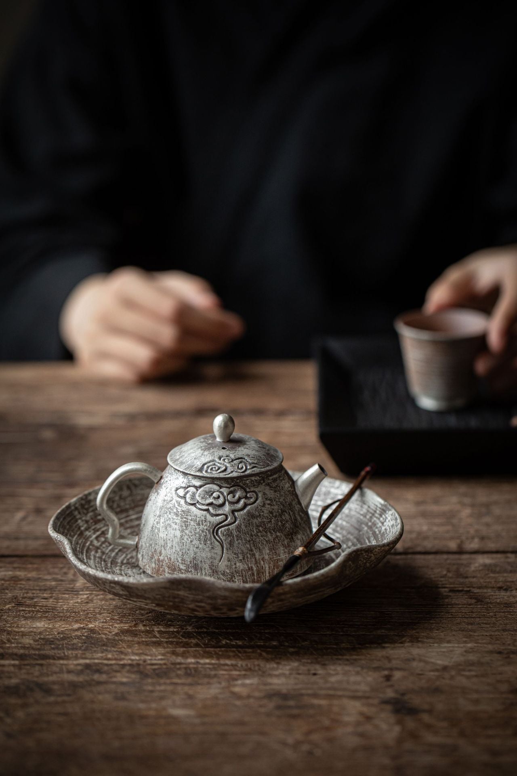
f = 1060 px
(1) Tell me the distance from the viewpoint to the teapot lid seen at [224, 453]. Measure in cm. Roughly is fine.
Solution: The teapot lid seen at [224, 453] appears at a camera distance of 53 centimetres.
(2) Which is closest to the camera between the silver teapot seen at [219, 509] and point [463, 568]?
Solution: Measured from the camera, the closer of the silver teapot seen at [219, 509] and point [463, 568] is the silver teapot seen at [219, 509].
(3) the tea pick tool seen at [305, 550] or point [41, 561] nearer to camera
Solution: Of the tea pick tool seen at [305, 550] and point [41, 561], the one in front from the camera's view is the tea pick tool seen at [305, 550].
